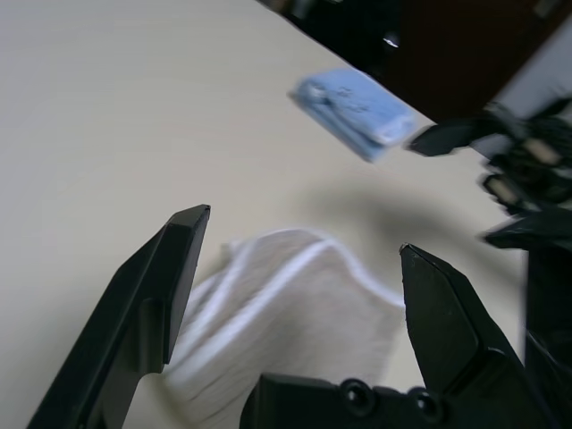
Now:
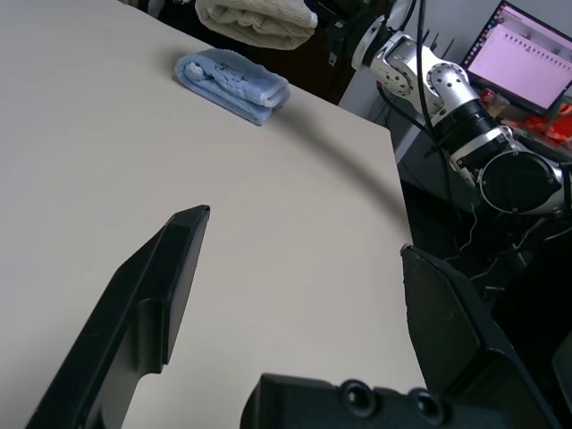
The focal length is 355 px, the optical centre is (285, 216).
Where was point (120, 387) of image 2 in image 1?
on the gripper
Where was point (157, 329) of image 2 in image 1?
on the gripper
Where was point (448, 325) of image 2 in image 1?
on the gripper
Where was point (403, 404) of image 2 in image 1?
on the gripper
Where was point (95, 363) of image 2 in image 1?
on the gripper
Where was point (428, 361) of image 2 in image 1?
on the gripper
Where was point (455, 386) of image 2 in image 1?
on the gripper
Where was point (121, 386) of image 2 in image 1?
on the gripper
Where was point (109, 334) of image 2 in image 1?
on the gripper
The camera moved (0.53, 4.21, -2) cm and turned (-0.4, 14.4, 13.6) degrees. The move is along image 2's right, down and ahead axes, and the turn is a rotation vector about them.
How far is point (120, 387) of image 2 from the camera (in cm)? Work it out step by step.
Same point in image 1: it moves with the camera, so can't triangulate
Depth by eye ≈ 7.3 cm
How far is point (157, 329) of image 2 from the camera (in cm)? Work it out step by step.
Same point in image 1: it moves with the camera, so can't triangulate
Depth by eye ≈ 8.3 cm
